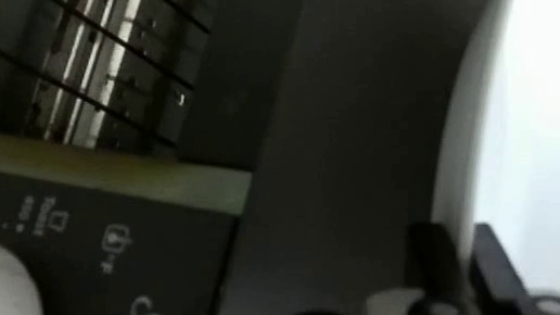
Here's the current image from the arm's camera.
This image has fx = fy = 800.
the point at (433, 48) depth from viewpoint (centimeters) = 20.9
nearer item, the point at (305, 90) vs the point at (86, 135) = point at (305, 90)
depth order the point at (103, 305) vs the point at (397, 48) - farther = point at (397, 48)
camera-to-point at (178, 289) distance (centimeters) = 14.8
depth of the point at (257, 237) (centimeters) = 15.3
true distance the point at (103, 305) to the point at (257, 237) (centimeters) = 3.2
